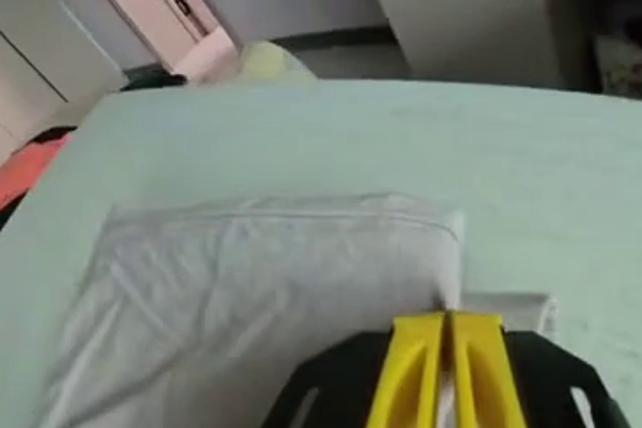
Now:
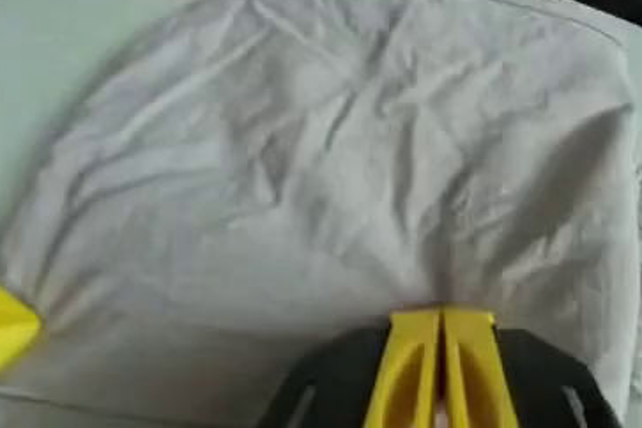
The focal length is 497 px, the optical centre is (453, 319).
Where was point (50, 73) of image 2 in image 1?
[62, 313]
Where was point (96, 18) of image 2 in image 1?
[91, 239]
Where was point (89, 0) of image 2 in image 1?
[88, 214]
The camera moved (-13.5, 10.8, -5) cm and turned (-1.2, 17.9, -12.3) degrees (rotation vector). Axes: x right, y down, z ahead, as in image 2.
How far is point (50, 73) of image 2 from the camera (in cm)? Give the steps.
Match in image 1: (62, 313)
Lens distortion: too large to triangulate
Depth: about 32.4 cm
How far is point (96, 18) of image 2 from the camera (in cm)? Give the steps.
Match in image 1: (91, 239)
Lens distortion: too large to triangulate
Depth: about 36.9 cm
